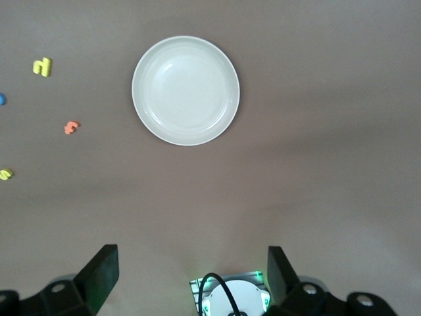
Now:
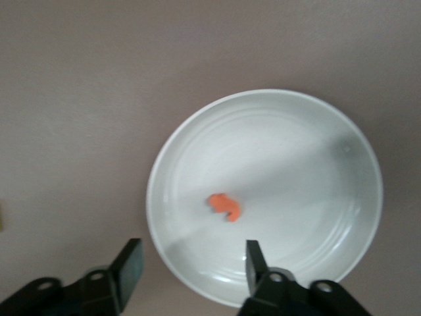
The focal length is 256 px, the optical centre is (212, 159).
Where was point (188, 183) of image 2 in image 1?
[154, 74]
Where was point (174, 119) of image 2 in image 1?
[154, 40]
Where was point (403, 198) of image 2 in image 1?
[254, 110]
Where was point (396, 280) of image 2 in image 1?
[243, 150]
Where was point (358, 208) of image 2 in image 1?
[229, 106]
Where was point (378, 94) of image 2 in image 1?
[251, 55]
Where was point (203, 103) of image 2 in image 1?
[169, 36]
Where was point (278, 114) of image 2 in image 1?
[203, 51]
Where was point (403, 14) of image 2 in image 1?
[268, 20]
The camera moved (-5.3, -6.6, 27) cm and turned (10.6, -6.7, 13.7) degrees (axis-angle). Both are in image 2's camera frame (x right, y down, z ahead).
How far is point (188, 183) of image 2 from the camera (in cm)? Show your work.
In image 1: (154, 74)
Lens distortion: small
Without the rotation = (154, 74) rotated by (-10.6, 6.7, -13.7) degrees = (174, 136)
Shift in y = 136 - 183 = -47 px
Pixels from centre = 136 - 159 = -23 px
Depth = (focal length * move down - pixels from centre * move ahead) / shift = (256 * (-6.6) - (-23) * 27) / (-47) = (-1689.6 - (-621)) / (-47) = -1068.6 / (-47) = 22.7 cm
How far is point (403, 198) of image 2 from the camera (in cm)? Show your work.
In image 1: (254, 110)
Lens distortion: small
Without the rotation = (254, 110) rotated by (-10.6, 6.7, -13.7) degrees = (277, 145)
Shift in x = 277 - 403 = -126 px
Pixels from centre = 277 - 212 = 65 px
Depth = (focal length * move right - pixels from centre * move ahead) / shift = (256 * (-5.3) - 65 * 27) / (-126) = (-1356.8 - 1755) / (-126) = -3111.8 / (-126) = 24.7 cm
